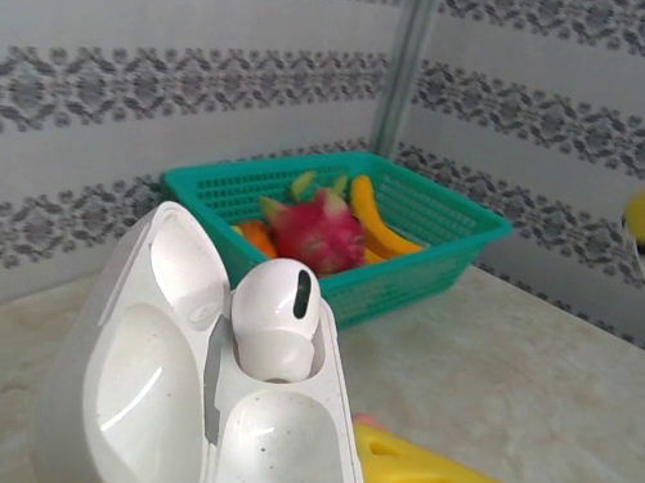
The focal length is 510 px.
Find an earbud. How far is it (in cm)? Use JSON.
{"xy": [276, 302], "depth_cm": 8.2}
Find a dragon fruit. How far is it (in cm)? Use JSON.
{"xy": [317, 232], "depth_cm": 54.3}
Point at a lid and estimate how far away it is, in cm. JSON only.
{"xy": [125, 441], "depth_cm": 5.5}
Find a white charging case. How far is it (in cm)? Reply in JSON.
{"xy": [162, 445], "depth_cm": 5.9}
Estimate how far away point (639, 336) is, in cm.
67.9
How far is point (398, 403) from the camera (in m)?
0.47
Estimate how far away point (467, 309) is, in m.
0.62
